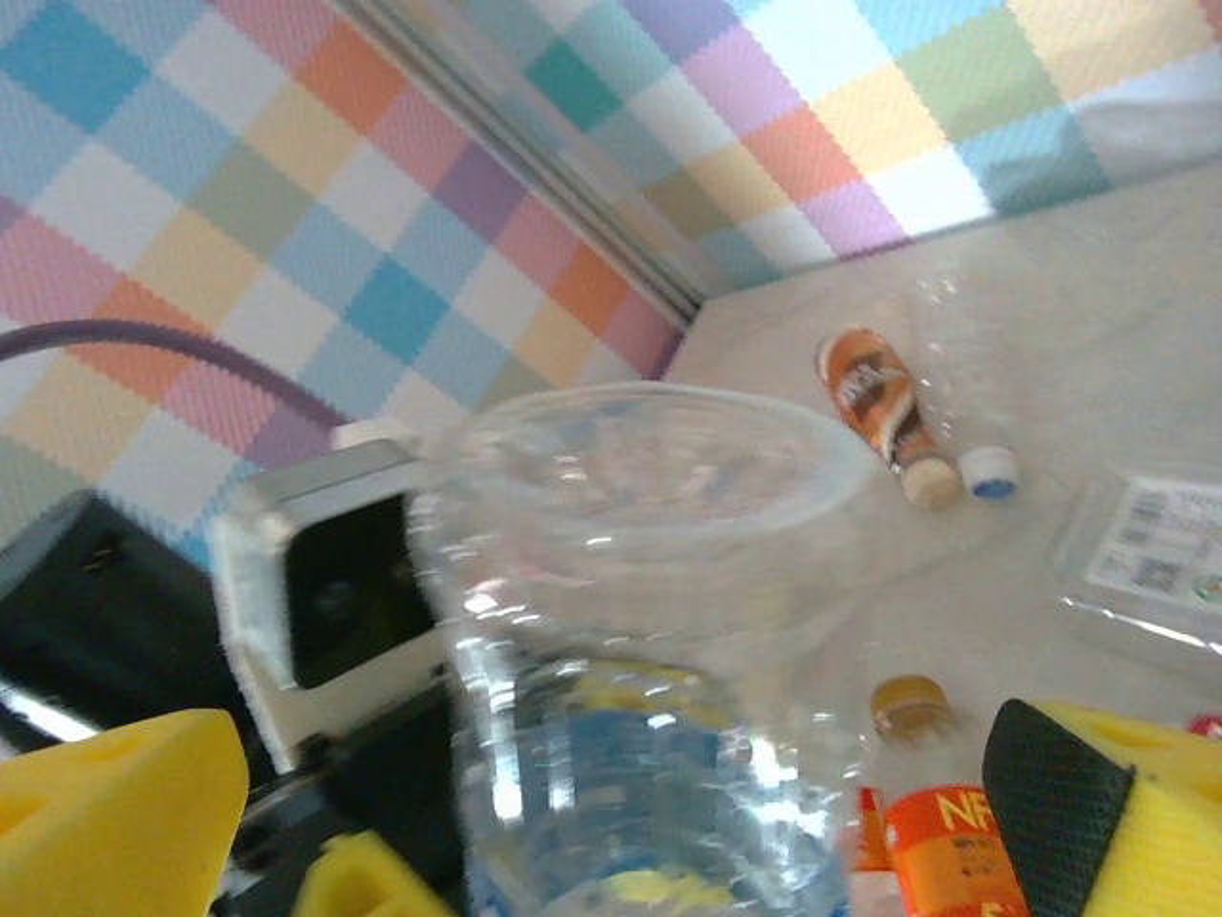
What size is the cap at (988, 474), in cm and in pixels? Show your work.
True size: about 3.1 cm
Edge pixels: (988, 447), (988, 497)
Size in pixels = 497 - 447 = 50 px
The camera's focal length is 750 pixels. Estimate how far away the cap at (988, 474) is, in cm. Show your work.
Depth = focal length * true size / size in pixels = 750 * 3.1 / 50 = 46.5 cm
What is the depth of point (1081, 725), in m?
0.080
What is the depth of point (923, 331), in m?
0.515
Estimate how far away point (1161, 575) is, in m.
0.327
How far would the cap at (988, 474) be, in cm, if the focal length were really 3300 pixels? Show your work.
Depth = focal length * true size / size in pixels = 3300 * 3.1 / 50 = 204.6 cm
